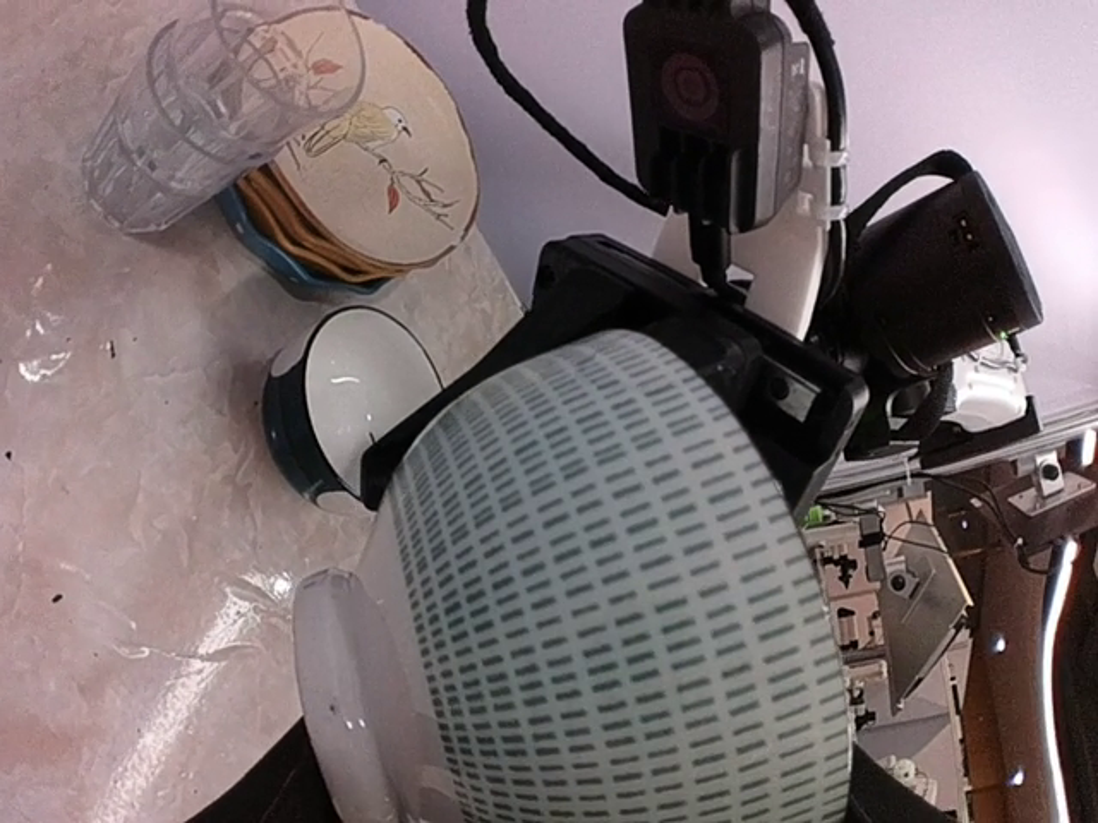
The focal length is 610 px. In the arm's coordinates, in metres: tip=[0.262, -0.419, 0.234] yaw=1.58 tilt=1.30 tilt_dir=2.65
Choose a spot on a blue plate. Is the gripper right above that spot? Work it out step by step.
Blue plate: pixel (302, 283)
Going straight down, the gripper lands at: (101, 681)
Gap right in the image ~ 0.045 m
Gap up in the image ~ 0.242 m
Image right, in the arm's axes = (cos(yaw), sin(yaw)) = (cos(1.58), sin(1.58)) = (-0.009, 1.000)
Image up, in the arm's axes = (-sin(yaw), cos(yaw)) = (-1.000, -0.009)
Move = gap right * image right + gap up * image up = 0.045 * (-0.009, 1.000) + 0.242 * (-1.000, -0.009) = (-0.242, 0.043) m
New position = tip + move = (0.262, -0.419) + (-0.242, 0.043) = (0.020, -0.376) m
Length of the move = sqrt((-0.242)**2 + 0.043**2) = 0.246 m
Lined up (within 0.02 m)? 0.246 >= 0.02, so no
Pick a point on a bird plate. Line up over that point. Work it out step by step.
Bird plate: pixel (383, 175)
Going straight down, the gripper lands at: (101, 681)
Gap right in the image ~ 0.050 m
Gap up in the image ~ 0.320 m
Image right, in the arm's axes = (cos(yaw), sin(yaw)) = (cos(1.58), sin(1.58)) = (-0.009, 1.000)
Image up, in the arm's axes = (-sin(yaw), cos(yaw)) = (-1.000, -0.009)
Move = gap right * image right + gap up * image up = 0.050 * (-0.009, 1.000) + 0.320 * (-1.000, -0.009) = (-0.320, 0.047) m
New position = tip + move = (0.262, -0.419) + (-0.320, 0.047) = (-0.058, -0.372) m
Length of the move = sqrt((-0.320)**2 + 0.047**2) = 0.323 m
Lined up before moving (within 0.02 m)? 0.323 >= 0.02, so no
